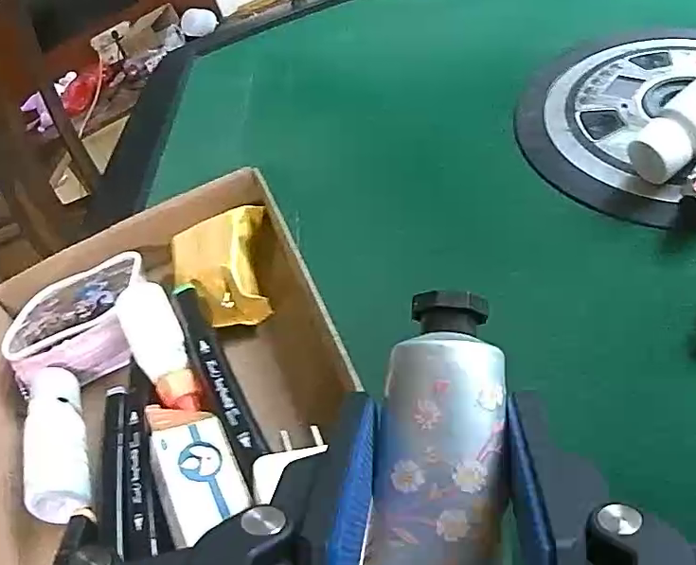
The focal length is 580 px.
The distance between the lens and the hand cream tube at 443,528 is 9 centimeters.
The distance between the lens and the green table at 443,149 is 36 centimeters.
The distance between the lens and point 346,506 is 8 centimeters.
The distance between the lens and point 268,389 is 27 centimeters.
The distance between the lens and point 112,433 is 26 centimeters.
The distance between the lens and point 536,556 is 7 centimeters.
